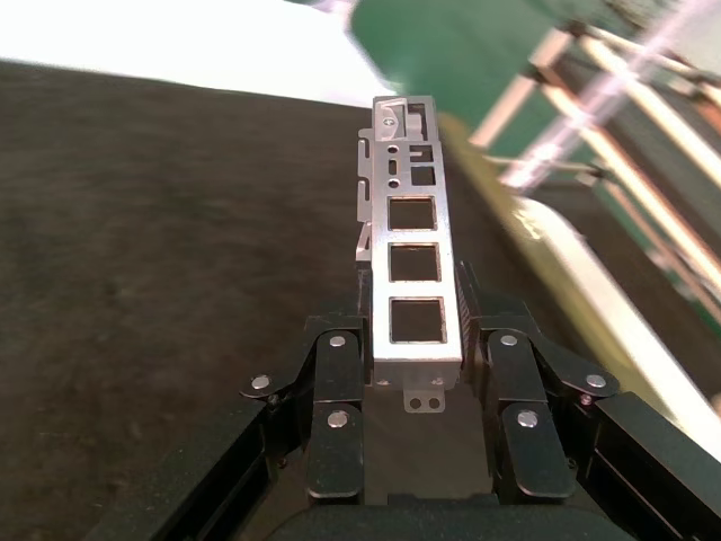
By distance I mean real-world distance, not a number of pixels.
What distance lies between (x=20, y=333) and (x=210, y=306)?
0.253ft

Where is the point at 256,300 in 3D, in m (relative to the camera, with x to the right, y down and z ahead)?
(-0.054, 0.016, 0.261)

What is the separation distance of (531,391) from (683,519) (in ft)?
0.11

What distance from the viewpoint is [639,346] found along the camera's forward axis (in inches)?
18.61

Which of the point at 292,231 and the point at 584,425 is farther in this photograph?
the point at 292,231

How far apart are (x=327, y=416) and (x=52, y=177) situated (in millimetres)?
227

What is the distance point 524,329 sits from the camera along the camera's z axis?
0.12 metres

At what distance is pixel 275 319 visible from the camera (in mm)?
257

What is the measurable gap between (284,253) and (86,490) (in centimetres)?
15.5

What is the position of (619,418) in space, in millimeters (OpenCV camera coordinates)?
(50, 29, 91)

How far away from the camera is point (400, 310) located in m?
0.15

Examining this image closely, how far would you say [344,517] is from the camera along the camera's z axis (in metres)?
0.07

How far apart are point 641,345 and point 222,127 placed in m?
0.44

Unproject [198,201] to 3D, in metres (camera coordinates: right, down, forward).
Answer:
(-0.093, -0.040, 0.288)

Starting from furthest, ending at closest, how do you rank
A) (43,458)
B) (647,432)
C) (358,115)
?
(358,115) > (43,458) > (647,432)

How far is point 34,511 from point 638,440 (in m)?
0.18

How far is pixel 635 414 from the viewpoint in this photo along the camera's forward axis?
0.09 metres

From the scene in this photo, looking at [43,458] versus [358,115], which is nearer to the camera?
[43,458]

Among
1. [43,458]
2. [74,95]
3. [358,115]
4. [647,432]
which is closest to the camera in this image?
[647,432]

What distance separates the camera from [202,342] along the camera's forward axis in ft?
0.76

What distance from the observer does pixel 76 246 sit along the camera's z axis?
9.25 inches

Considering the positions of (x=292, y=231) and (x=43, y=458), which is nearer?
(x=43, y=458)

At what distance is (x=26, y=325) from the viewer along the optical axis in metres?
0.20
